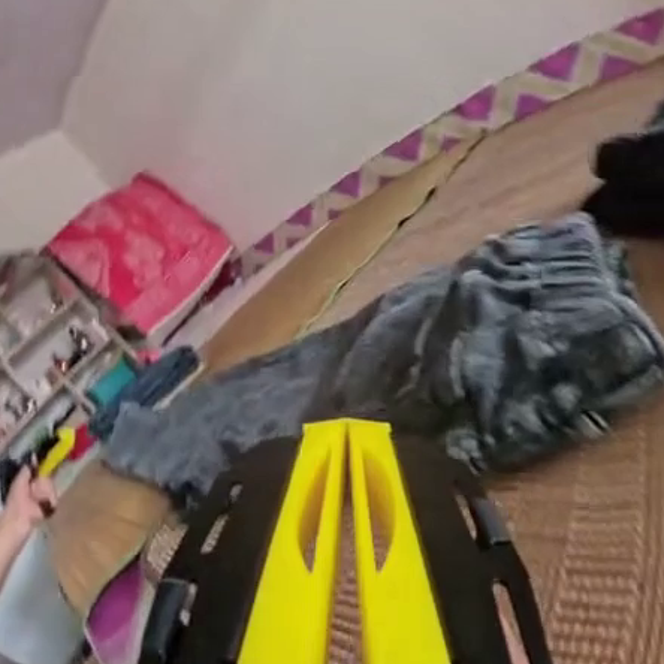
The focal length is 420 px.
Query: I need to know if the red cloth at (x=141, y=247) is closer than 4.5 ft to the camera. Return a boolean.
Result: false
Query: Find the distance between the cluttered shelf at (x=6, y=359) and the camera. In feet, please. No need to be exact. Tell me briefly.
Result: About 9 ft from the camera.
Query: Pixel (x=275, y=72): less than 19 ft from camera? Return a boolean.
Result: true
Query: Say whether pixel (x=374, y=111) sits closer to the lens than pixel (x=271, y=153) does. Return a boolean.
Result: true
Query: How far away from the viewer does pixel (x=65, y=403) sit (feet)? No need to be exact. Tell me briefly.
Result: Around 10 ft.
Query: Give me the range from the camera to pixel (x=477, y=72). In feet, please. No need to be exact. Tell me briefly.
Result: 6 ft from the camera.
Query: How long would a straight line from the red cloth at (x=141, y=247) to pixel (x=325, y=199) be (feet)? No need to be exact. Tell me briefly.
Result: ~5 ft
